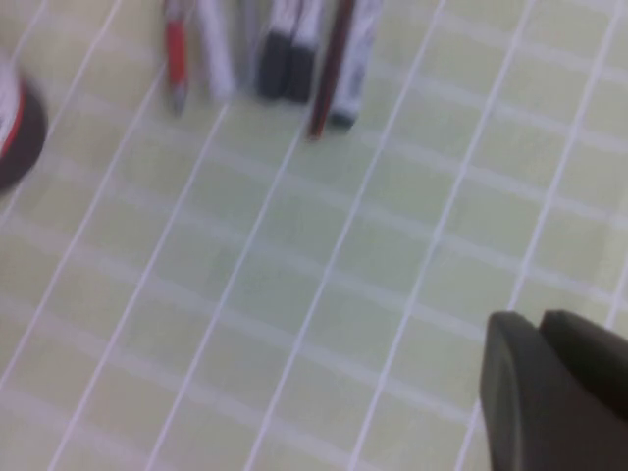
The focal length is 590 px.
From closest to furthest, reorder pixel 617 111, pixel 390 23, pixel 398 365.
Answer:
pixel 398 365
pixel 617 111
pixel 390 23

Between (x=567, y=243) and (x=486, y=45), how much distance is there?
0.12m

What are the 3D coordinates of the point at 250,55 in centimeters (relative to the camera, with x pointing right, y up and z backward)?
(-3.3, 11.2, -35.7)

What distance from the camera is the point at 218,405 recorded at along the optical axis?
310 millimetres

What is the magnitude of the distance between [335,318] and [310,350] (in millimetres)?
21

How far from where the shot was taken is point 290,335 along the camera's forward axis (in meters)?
0.32

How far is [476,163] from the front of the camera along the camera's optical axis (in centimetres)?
33.0

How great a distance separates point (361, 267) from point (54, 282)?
0.17 m

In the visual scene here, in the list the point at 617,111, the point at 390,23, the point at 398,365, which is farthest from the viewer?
the point at 390,23

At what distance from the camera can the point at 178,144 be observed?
1.154 feet

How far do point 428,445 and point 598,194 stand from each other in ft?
0.52

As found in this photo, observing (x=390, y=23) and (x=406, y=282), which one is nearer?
(x=406, y=282)

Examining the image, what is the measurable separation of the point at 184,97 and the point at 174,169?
0.04 m

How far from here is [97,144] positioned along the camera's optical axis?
1.173 ft

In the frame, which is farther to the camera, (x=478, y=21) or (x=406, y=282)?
(x=478, y=21)

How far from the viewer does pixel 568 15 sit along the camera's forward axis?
345 millimetres

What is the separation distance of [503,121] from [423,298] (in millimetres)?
111

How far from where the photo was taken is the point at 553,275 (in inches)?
12.20

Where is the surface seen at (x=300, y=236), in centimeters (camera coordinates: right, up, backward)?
(-0.3, 0.3, -33.0)

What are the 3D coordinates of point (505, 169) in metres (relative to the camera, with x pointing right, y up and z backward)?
(0.110, 0.040, -0.327)

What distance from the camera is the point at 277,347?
1.034 feet

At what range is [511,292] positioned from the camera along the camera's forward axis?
0.31 metres

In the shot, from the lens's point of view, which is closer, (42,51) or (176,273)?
(176,273)
